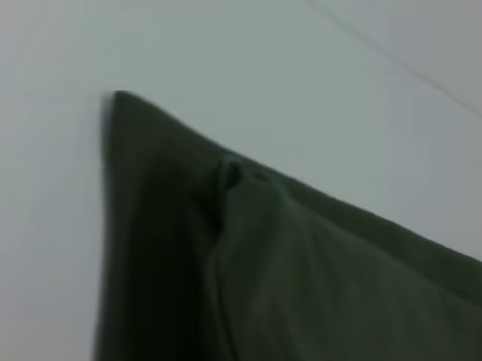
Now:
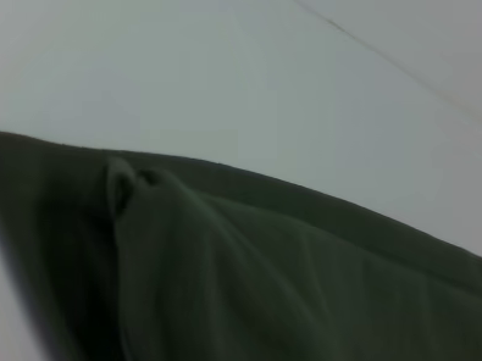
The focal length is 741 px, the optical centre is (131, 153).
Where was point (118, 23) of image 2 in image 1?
[246, 80]
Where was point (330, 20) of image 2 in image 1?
[434, 73]
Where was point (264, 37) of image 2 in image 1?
[374, 91]
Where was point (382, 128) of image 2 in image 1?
out of view
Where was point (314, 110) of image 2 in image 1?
[419, 164]
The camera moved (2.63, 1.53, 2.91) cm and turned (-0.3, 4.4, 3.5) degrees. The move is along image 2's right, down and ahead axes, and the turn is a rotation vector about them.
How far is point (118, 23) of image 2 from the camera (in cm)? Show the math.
Same point in image 1: (246, 80)
Lens distortion: small
Corrected for the turn = (246, 80) rotated by (0.3, -4.4, -3.5) degrees = (184, 72)
Shift in x = 184 - 118 = 66 px
Pixels from centre = 184 - 131 = 53 px
Depth = (focal length * move right - pixels from centre * move ahead) / shift = (741 * 2.63 - 53 * 2.91) / 66 = (1948.83 - 154.23) / 66 = 1794.6 / 66 = 27.2 cm
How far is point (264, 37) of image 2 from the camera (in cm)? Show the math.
Same point in image 1: (374, 91)
Lens distortion: small
Corrected for the turn = (374, 91) rotated by (0.3, -4.4, -3.5) degrees = (308, 76)
Shift in x = 308 - 264 = 44 px
Pixels from centre = 308 - 131 = 177 px
Depth = (focal length * move right - pixels from centre * move ahead) / shift = (741 * 2.63 - 177 * 2.91) / 44 = (1948.83 - 515.07) / 44 = 1433.76 / 44 = 32.6 cm
